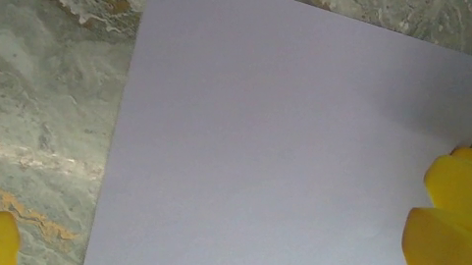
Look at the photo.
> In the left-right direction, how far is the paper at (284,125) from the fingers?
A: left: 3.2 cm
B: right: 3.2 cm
B: right: 3.2 cm
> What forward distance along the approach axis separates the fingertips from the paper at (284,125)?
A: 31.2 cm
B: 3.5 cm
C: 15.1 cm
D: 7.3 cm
D: 7.3 cm
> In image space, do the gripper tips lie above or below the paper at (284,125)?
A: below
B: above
A: below
